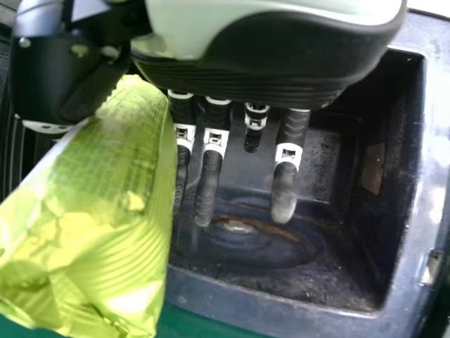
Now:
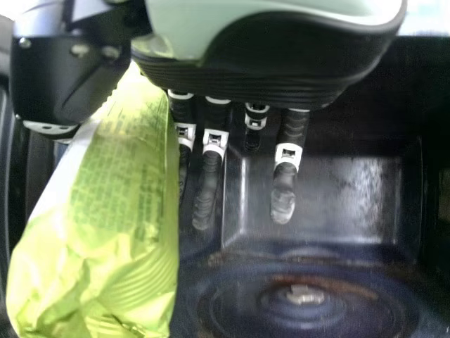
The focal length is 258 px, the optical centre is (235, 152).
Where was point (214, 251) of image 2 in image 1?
hidden
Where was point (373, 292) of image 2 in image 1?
[296, 236]
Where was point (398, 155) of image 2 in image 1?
[339, 131]
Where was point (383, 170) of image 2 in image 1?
[324, 141]
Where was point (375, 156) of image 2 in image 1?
[319, 130]
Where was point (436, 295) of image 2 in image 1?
[345, 245]
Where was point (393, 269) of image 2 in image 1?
[320, 223]
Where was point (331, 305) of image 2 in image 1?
[256, 236]
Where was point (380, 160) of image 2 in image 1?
[323, 133]
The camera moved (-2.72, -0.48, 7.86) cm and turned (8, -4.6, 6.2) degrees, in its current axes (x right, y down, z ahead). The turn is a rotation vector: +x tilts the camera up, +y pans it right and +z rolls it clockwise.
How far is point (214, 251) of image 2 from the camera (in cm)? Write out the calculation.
Match in image 1: hidden, so can't triangulate
Estimated depth ≈ 38.2 cm
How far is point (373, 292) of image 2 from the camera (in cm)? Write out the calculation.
Match in image 1: (296, 236)
Lens distortion: too large to triangulate
Estimated depth ≈ 22.5 cm
